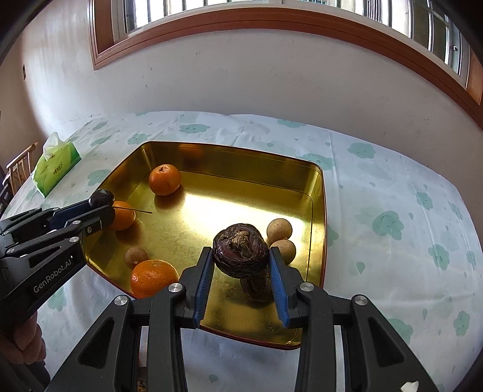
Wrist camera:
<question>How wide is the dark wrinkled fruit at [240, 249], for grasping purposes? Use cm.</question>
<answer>3cm.</answer>
